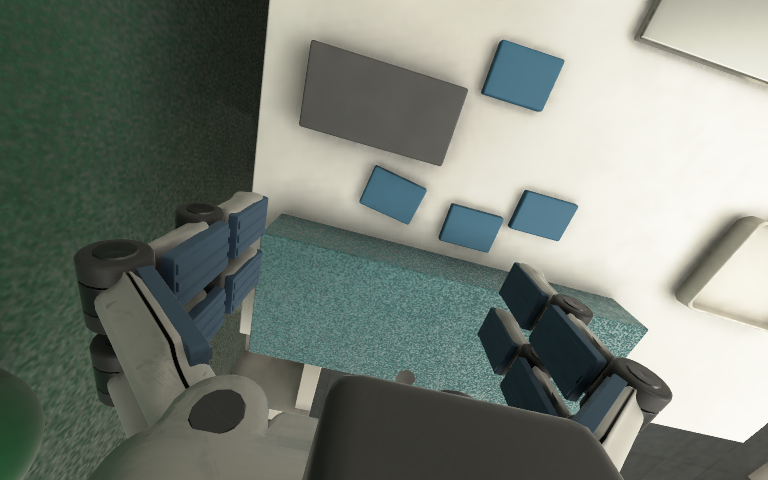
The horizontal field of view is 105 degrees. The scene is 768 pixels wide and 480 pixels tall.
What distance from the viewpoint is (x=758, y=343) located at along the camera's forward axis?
1.114 ft

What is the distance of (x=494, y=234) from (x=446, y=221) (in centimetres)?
4.8

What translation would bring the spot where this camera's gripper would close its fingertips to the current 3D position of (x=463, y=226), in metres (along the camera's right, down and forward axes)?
(0.076, -0.029, 0.130)

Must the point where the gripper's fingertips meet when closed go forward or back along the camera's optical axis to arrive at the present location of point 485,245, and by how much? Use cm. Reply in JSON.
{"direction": "forward", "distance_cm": 13.8}

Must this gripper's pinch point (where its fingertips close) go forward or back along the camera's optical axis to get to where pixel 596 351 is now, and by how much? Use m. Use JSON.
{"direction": "back", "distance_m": 0.057}

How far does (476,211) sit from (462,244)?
35mm

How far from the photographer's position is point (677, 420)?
39.6 cm

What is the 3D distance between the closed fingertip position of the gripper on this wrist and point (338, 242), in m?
0.120

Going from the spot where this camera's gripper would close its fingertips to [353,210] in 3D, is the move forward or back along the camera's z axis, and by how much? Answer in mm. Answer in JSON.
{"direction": "forward", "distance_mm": 134}

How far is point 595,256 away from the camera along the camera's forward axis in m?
0.298

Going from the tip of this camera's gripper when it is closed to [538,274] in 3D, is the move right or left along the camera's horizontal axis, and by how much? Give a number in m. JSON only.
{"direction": "right", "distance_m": 0.071}

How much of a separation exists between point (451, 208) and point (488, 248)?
57 millimetres

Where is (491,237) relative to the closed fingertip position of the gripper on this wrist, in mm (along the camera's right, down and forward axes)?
(104, -18, 134)

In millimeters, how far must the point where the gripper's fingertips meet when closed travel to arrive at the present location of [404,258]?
121

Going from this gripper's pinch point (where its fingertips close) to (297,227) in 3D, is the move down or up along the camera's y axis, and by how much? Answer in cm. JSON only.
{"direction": "up", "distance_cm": 2.7}

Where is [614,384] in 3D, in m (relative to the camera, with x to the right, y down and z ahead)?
(0.063, 0.039, 0.080)

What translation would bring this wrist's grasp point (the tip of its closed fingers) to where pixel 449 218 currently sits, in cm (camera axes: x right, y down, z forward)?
(6.2, -3.6, 12.7)

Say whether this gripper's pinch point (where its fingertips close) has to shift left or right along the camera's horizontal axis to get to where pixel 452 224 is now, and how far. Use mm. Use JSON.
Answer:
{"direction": "right", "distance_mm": 65}

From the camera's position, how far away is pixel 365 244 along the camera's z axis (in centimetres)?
27.2

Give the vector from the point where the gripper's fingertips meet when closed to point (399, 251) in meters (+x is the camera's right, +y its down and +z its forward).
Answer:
(0.015, -0.005, 0.129)
